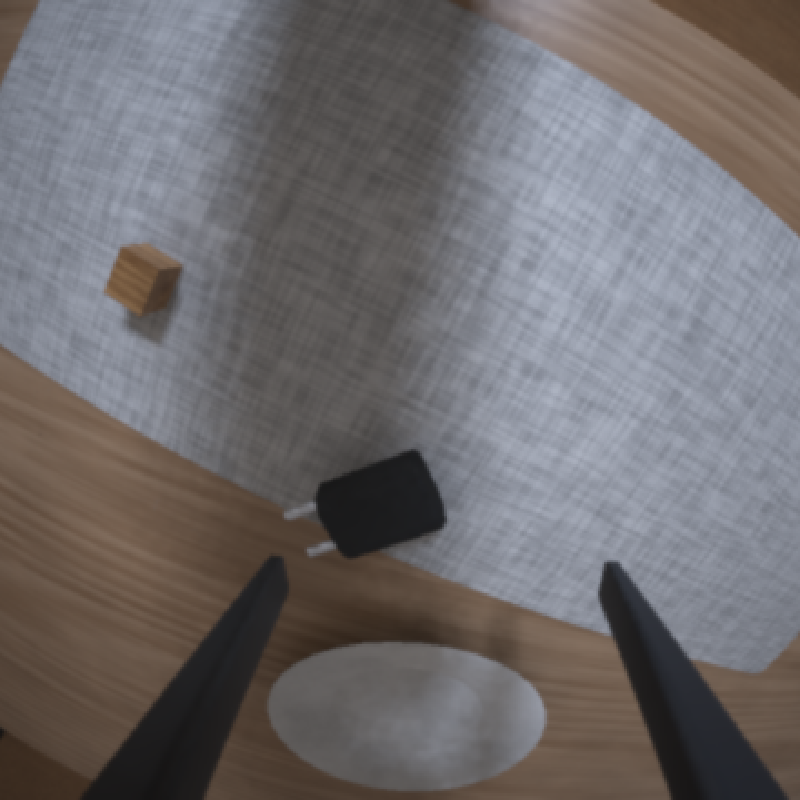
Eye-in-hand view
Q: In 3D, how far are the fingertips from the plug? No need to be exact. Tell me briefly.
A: Something like 7 cm.
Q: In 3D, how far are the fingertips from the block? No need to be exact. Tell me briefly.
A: Something like 14 cm.
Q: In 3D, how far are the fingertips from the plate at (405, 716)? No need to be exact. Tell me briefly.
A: Something like 19 cm.
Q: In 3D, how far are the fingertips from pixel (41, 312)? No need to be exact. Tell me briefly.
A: Something like 21 cm.
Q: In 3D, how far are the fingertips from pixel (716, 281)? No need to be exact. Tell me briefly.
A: Something like 15 cm.
